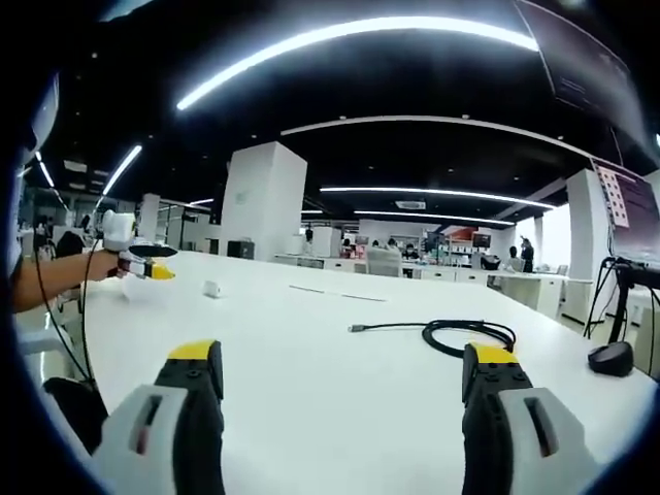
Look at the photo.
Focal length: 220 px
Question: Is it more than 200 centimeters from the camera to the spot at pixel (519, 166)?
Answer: yes

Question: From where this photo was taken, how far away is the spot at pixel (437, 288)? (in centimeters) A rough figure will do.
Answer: 86 centimeters or so.

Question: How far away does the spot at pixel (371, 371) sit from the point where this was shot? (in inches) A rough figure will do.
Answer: 8 inches or so.

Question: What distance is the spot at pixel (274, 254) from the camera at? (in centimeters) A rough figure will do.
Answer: Somewhere near 343 centimeters.

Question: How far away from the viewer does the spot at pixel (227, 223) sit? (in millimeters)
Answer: It's roughly 3433 millimeters from the lens.

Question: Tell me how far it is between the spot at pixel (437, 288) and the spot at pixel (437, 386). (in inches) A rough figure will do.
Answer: My estimate is 30 inches.

